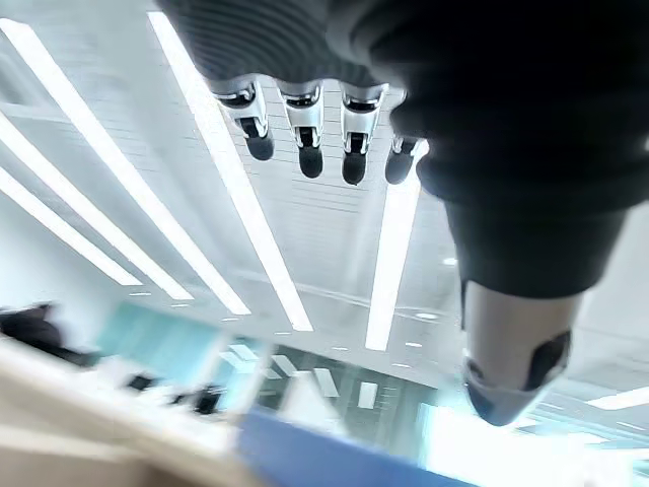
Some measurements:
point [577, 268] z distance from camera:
0.063 m.
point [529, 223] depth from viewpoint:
0.057 m.
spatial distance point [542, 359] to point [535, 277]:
0.039 m.
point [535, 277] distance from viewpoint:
0.068 m.
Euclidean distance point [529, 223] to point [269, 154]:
0.157 m.
